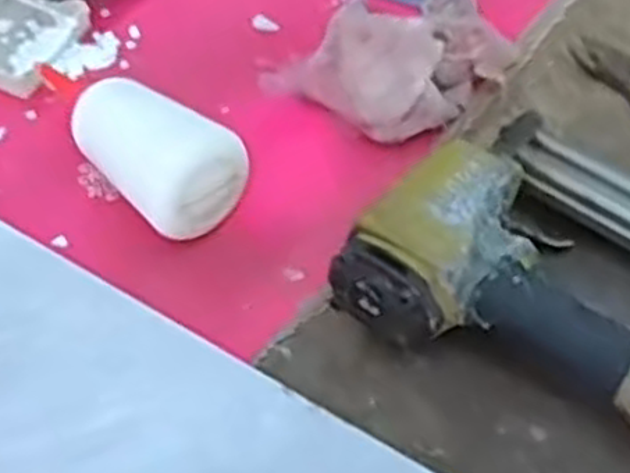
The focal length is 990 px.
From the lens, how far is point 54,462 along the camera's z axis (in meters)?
0.454

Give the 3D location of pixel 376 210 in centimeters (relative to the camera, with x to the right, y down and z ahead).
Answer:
(3.0, -1.2, 48.4)

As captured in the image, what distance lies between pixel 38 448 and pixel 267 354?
0.404ft

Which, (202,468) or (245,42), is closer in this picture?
(202,468)

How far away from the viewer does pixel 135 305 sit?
50.9 cm

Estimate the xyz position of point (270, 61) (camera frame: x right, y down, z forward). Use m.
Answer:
(-0.028, -0.110, 0.633)

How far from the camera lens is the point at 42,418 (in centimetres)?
46.8

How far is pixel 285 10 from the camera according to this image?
0.659 metres

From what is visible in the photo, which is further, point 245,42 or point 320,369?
point 245,42

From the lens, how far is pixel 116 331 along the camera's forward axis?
49.8cm

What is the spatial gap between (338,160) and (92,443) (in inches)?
8.66

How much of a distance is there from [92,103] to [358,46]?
0.156 m

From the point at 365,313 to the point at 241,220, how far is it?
11.1 cm

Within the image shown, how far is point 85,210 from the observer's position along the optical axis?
56.5 cm

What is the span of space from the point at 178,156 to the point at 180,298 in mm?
76

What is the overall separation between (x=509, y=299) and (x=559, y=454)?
0.260ft

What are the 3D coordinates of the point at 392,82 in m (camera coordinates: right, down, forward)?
(0.045, -0.088, 0.573)

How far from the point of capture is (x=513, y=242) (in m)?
0.498

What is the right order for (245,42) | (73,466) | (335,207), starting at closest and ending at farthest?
(73,466) < (335,207) < (245,42)

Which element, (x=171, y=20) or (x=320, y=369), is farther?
(x=171, y=20)

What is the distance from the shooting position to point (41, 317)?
502mm

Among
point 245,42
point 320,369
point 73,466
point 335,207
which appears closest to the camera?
point 73,466

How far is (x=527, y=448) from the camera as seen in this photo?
1.564 ft
